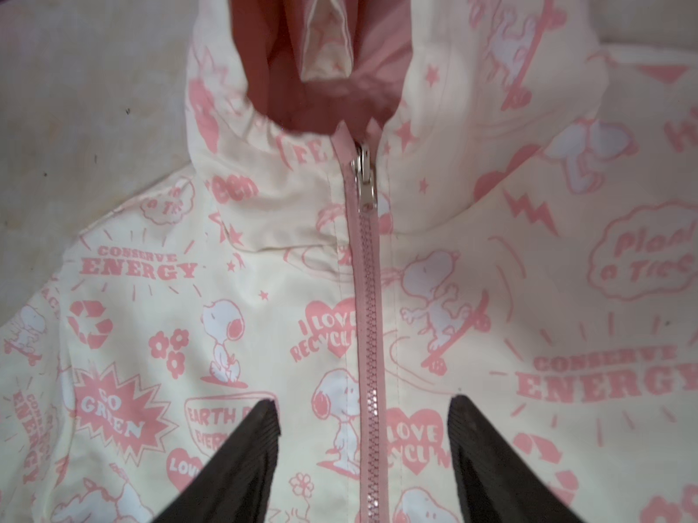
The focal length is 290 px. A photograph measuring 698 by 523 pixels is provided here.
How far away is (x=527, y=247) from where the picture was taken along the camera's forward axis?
0.14 meters

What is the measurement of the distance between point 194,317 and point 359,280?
4.71 inches

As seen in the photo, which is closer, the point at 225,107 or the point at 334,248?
the point at 225,107

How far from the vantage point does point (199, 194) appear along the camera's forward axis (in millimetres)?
204

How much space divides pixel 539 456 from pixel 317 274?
0.13 metres

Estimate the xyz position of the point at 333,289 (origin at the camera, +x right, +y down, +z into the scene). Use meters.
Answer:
(-0.008, 0.014, 0.161)

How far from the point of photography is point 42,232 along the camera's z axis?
27.2 centimetres

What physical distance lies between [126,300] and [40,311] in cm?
10.4

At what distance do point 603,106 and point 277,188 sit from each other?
6.21 inches

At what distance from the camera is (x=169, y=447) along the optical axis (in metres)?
0.20

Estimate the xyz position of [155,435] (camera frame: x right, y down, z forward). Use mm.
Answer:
(-130, 109, 203)

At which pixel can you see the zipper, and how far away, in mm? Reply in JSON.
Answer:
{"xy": [367, 316], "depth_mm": 157}

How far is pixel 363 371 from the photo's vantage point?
0.517 ft

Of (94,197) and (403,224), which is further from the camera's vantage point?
(94,197)

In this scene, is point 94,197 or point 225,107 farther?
point 94,197

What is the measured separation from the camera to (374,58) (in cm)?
16.7

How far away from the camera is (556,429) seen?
0.408 feet

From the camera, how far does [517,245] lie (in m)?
0.14
